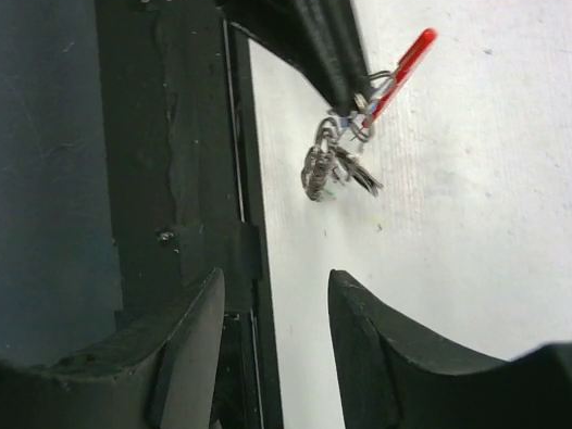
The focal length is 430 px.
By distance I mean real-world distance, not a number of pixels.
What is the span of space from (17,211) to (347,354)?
1.500 feet

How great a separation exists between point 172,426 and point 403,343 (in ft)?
0.15

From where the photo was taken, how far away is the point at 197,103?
1.414ft

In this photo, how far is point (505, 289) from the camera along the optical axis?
1.254 ft

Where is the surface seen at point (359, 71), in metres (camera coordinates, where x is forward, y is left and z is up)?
(0.152, -0.026, 0.050)

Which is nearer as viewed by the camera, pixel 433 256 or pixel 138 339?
pixel 138 339

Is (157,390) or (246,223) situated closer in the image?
(157,390)

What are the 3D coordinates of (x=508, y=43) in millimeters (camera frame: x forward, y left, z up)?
(394, -203, 156)

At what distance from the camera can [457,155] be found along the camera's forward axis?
1.294 feet

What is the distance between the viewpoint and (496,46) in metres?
0.40

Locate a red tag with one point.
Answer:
[403, 70]

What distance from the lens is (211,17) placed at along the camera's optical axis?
434 millimetres

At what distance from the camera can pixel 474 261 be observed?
387 millimetres

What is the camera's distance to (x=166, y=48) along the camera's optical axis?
1.435 ft

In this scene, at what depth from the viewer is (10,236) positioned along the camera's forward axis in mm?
449

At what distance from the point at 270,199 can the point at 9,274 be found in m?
0.29

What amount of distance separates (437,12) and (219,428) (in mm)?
420

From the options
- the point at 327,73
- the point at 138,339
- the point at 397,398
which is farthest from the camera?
the point at 327,73
